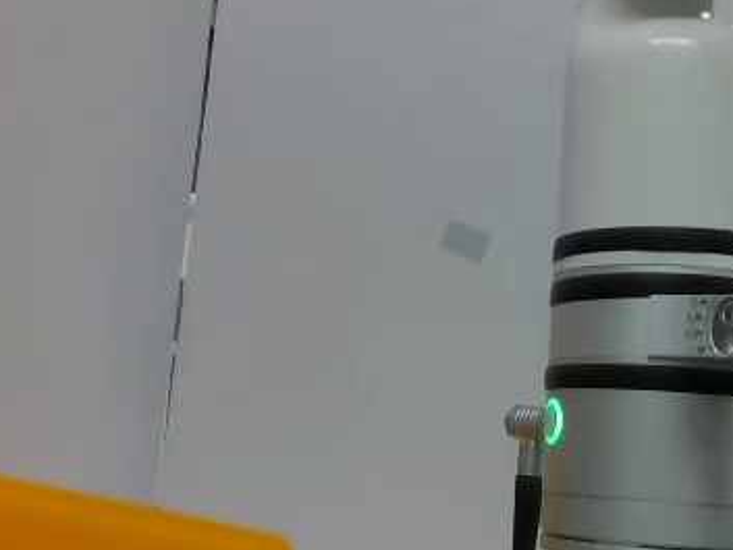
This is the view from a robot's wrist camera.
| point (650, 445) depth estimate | 356 mm. |
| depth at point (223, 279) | 894 mm. |
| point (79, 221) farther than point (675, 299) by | 411 mm. |
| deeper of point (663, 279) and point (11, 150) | Point (11, 150). |
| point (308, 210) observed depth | 878 mm. |
